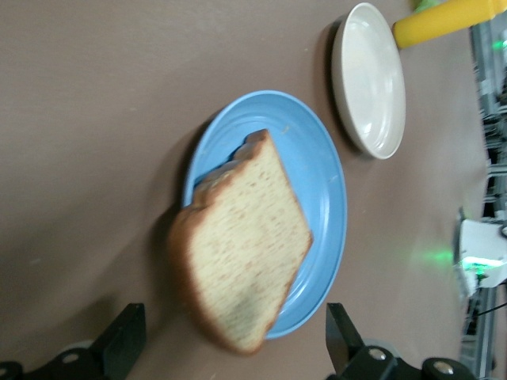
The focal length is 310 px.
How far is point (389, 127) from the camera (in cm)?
46.9
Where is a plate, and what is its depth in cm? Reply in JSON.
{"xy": [303, 142], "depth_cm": 30.7}
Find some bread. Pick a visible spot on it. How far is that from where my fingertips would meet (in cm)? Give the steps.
Where the fingertips would meet: pixel (236, 309), depth ≈ 16.4 cm
Bread: pixel (240, 241), depth ≈ 20.0 cm
Forward = object depth - fingertip depth = 20.0 - 16.4 = 3.6 cm
Right of the fingertips ≈ 0.0 cm
Down from the fingertips ≈ -3.1 cm
Total distance = √(forward² + right² + down²) = √(3.6² + 0.0² + (-3.1)²) = 4.8 cm
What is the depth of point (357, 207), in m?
0.41
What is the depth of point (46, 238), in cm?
15.8
